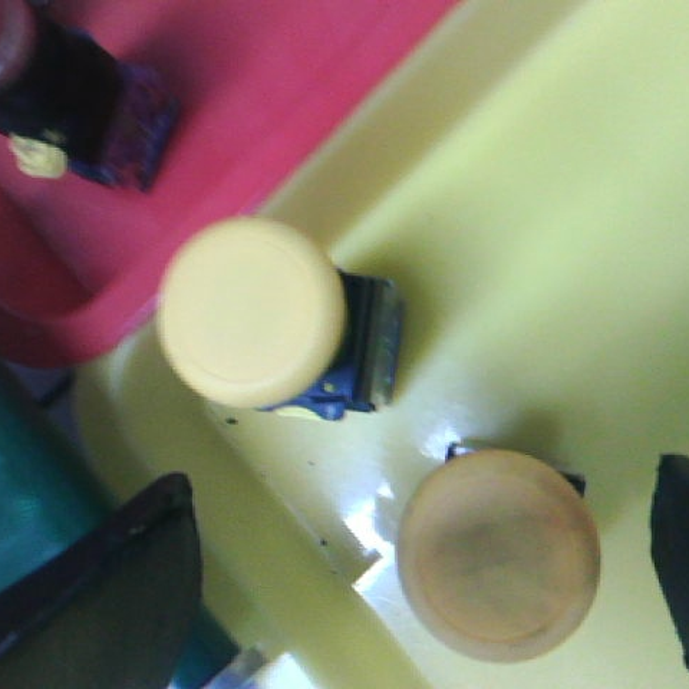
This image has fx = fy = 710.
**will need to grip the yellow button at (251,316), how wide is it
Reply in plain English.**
Around 3.8 cm, I'd say.

